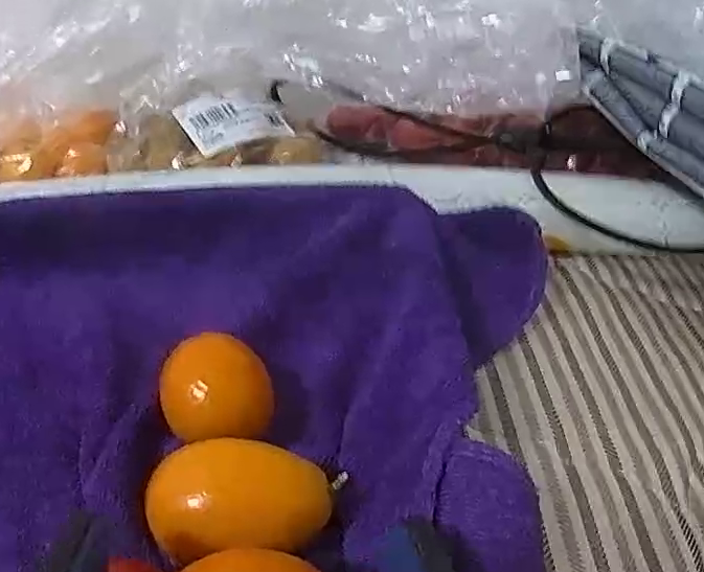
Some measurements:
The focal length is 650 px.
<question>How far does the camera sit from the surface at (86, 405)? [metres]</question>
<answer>About 0.188 m.</answer>
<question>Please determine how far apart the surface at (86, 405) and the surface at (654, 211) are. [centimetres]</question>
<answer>Somewhere around 24.4 cm.</answer>
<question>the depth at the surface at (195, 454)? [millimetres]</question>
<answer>Maybe 138 mm.</answer>
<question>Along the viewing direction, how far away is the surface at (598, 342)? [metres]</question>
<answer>It's 0.231 m away.</answer>
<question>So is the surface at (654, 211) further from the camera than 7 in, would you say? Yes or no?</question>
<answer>yes</answer>
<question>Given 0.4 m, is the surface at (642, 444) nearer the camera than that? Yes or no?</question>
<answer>yes</answer>
